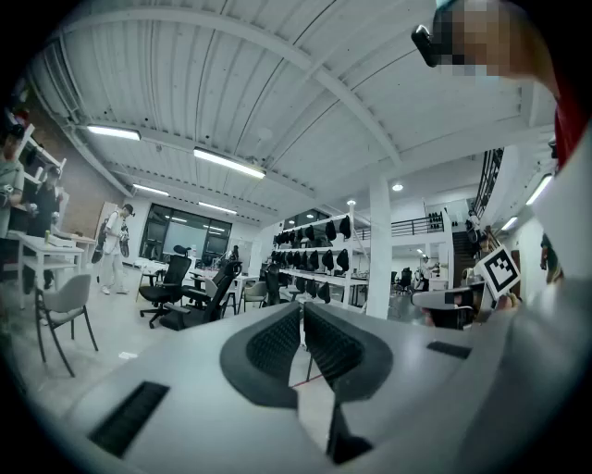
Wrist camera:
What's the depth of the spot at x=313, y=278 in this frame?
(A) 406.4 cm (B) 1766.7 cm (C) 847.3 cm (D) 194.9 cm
(D)

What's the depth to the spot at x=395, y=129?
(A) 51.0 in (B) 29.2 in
(A)

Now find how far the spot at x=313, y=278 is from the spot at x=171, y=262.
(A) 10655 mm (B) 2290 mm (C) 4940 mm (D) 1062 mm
(B)

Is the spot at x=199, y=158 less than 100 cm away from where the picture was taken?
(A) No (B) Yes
(A)

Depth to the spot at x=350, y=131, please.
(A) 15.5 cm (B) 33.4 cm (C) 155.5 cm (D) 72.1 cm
(C)

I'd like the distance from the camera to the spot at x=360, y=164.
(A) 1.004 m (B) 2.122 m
(B)

